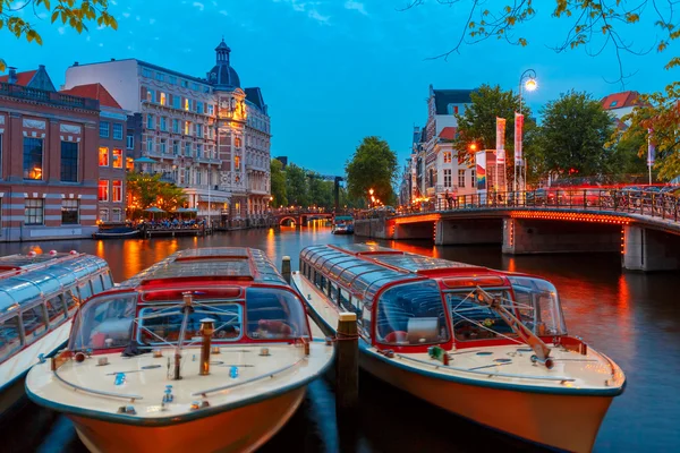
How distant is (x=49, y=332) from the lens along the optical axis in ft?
41.2

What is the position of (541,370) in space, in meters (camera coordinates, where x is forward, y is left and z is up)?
(9.10, -2.99, -2.15)

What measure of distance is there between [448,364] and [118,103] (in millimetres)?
78784

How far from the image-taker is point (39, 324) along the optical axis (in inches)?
485

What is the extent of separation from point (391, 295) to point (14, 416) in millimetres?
6869

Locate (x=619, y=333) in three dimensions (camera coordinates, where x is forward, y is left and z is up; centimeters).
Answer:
(1792, -819, -314)

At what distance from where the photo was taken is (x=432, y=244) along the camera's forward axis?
6228 cm

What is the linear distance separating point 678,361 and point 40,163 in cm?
5753

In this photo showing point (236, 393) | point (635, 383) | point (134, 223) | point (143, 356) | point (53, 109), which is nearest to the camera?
point (236, 393)

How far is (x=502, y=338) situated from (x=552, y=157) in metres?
52.6

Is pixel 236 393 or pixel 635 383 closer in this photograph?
pixel 236 393

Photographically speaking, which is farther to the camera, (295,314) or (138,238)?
(138,238)

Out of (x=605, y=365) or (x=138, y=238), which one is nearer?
(x=605, y=365)

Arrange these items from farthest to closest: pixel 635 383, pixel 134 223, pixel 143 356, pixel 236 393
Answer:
pixel 134 223
pixel 635 383
pixel 143 356
pixel 236 393

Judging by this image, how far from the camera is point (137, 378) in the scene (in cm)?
814

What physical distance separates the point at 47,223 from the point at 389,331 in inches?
2196

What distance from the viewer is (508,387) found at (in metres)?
8.66

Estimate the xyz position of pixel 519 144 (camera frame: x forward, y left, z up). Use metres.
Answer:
(45.72, -13.43, 6.14)

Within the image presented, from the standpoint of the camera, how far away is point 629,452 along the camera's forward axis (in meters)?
9.52

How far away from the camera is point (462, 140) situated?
69.9m

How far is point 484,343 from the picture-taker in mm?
10492

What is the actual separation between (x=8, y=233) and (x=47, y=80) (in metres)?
19.3

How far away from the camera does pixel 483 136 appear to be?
66062 mm
